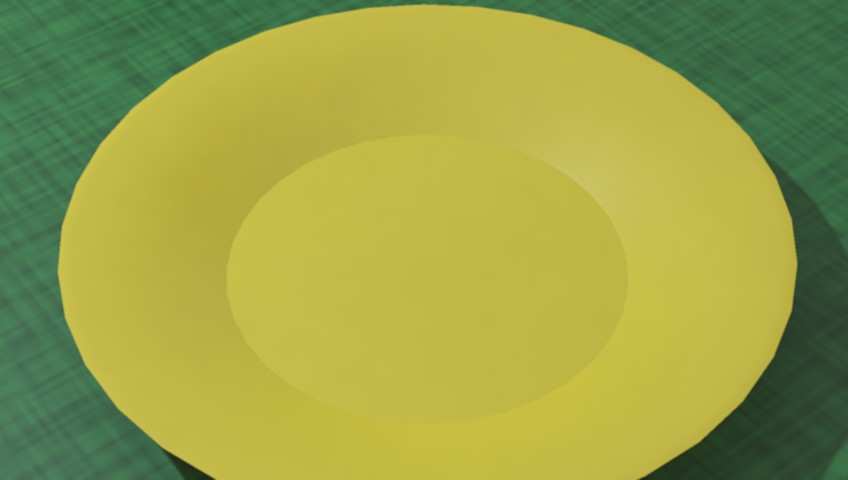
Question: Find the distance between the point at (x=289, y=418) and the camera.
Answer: 34.0 centimeters.

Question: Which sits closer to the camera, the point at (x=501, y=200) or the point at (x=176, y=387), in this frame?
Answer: The point at (x=176, y=387).

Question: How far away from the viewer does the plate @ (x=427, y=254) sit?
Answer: 38.2 centimeters.

